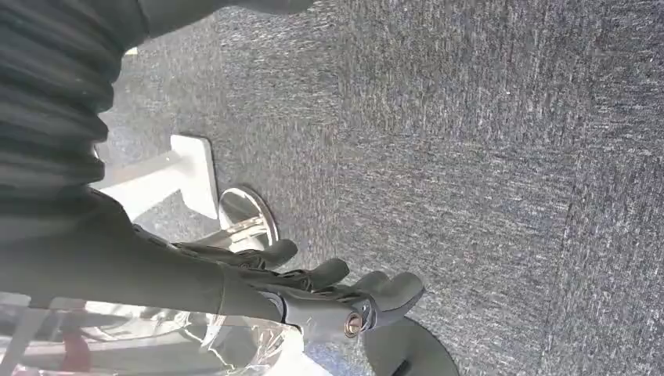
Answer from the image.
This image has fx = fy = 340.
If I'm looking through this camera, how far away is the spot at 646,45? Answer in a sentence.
The z-distance from the camera to the spot at 646,45 is 36.8 cm.
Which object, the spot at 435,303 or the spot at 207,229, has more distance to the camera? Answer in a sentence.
From the camera's viewpoint, the farther of the spot at 435,303 and the spot at 207,229 is the spot at 207,229.
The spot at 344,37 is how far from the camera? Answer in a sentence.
The estimated depth of the spot at 344,37 from the camera is 60.0 cm.
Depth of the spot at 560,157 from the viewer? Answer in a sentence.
The picture puts the spot at 560,157 at a depth of 44.4 cm.
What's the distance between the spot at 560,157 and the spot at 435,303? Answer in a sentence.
A straight line from the spot at 560,157 to the spot at 435,303 would be 33.3 cm long.
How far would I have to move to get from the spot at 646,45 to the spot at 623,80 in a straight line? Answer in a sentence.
The segment joining the spot at 646,45 and the spot at 623,80 has a length of 3.8 cm.
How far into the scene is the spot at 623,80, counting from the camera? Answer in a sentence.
The spot at 623,80 sits 38.6 cm from the camera.
